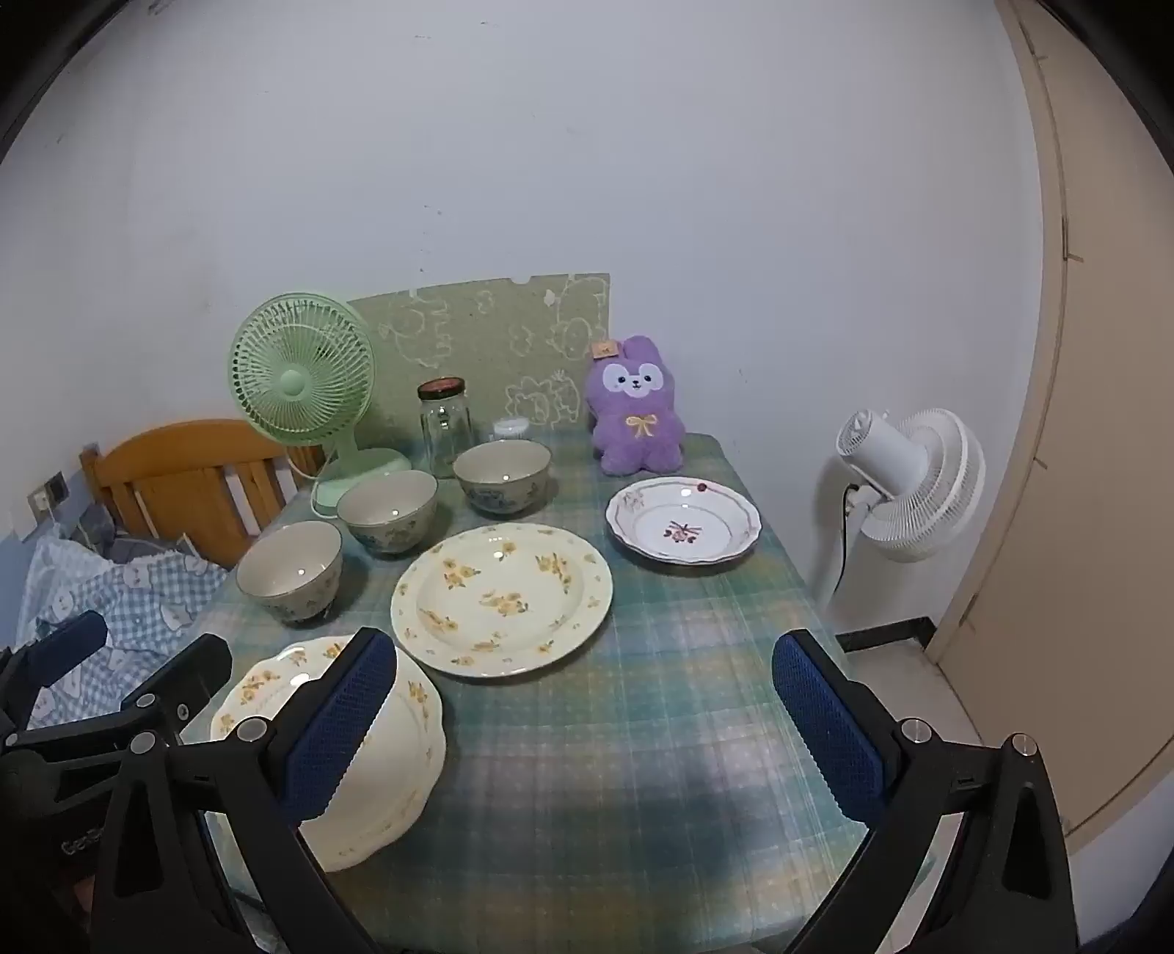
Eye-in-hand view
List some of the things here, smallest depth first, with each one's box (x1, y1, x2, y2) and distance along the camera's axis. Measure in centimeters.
1. white floral plate: [210, 636, 446, 872], 24.8 cm
2. ceramic bowl: [236, 520, 342, 622], 41.7 cm
3. yellow floral plate: [391, 523, 613, 678], 42.6 cm
4. green fan: [229, 293, 409, 509], 45.8 cm
5. ceramic bowl: [337, 470, 437, 554], 52.3 cm
6. white floral plate: [605, 477, 762, 565], 53.2 cm
7. ceramic bowl: [453, 440, 551, 515], 58.2 cm
8. white fan: [836, 409, 985, 565], 59.3 cm
9. glass jar: [418, 376, 473, 478], 61.1 cm
10. purple plush toy: [585, 336, 685, 476], 63.2 cm
11. green patterned board: [351, 273, 610, 444], 70.4 cm

